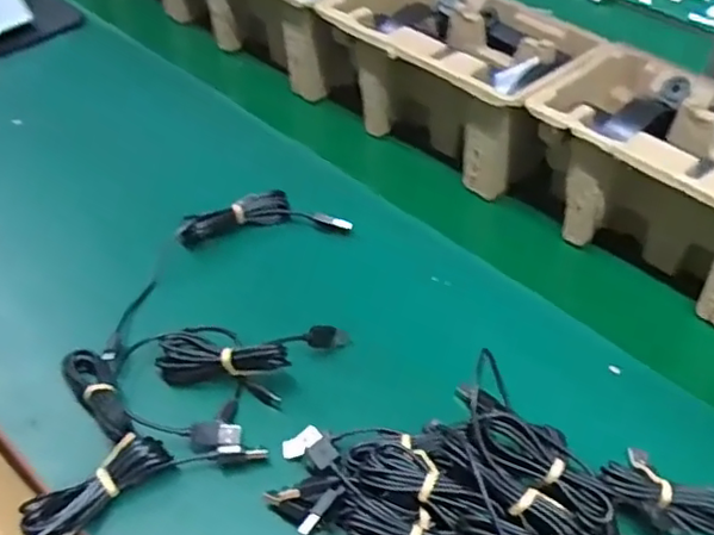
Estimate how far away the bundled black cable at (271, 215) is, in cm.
59.3
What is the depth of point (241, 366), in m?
0.476
